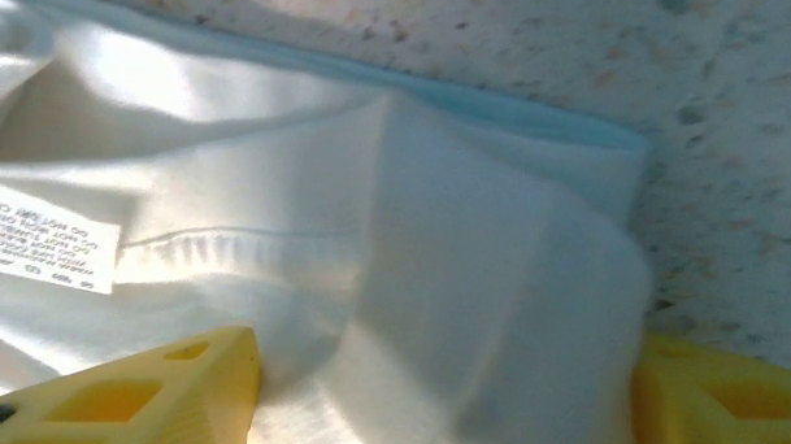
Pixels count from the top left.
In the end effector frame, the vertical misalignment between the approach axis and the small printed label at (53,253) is one centimetre up.
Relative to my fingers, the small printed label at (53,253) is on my left.
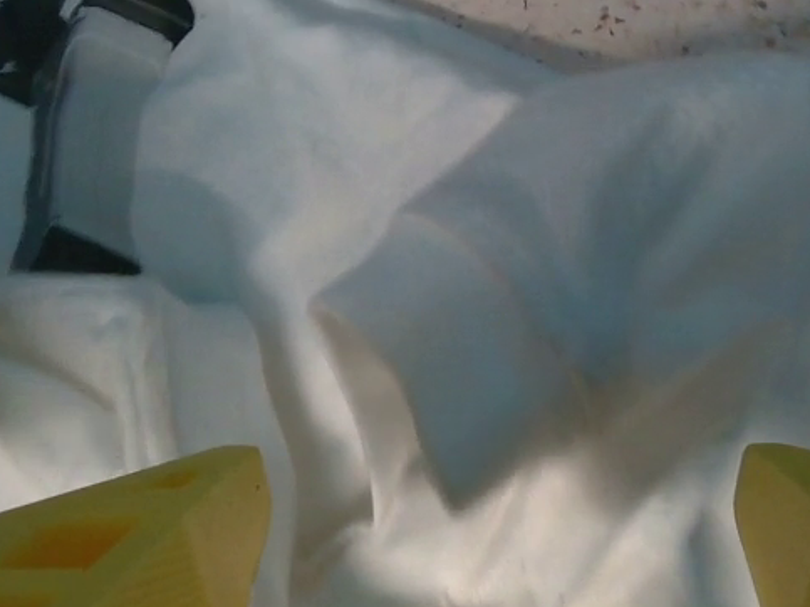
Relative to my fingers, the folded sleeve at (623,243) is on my right.
